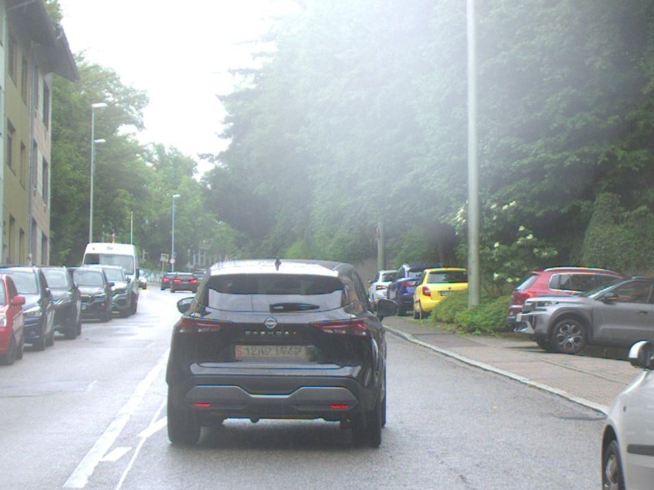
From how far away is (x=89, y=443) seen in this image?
20249 mm

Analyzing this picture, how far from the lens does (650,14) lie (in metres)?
57.3

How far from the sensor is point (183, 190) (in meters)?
19.0

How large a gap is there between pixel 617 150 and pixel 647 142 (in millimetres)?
886

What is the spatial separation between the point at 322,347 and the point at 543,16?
39.5m

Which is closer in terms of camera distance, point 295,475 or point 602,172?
point 295,475

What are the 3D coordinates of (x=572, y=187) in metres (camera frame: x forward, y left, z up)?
(57.00, -5.91, 1.37)

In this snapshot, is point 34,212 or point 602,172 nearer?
point 602,172

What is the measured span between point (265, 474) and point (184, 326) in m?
1.89

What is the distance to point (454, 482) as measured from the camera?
17.2 m

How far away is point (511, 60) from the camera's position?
189ft

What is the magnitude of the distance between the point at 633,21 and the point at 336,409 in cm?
3832

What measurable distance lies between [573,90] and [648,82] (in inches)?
80.8

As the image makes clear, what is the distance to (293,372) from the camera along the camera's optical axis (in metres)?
19.0

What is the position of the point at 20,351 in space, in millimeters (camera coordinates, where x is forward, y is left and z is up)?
(37550, 4907, -1693)

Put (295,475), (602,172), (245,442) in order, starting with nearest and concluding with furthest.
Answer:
(295,475), (245,442), (602,172)

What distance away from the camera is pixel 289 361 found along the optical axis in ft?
62.5

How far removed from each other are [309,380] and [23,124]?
5033 cm

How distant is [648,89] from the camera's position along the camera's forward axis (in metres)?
57.0

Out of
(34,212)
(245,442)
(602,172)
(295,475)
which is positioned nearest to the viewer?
(295,475)

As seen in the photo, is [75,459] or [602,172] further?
[602,172]

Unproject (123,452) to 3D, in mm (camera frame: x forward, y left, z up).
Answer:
(19161, 1662, -1681)

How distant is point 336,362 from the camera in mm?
19086
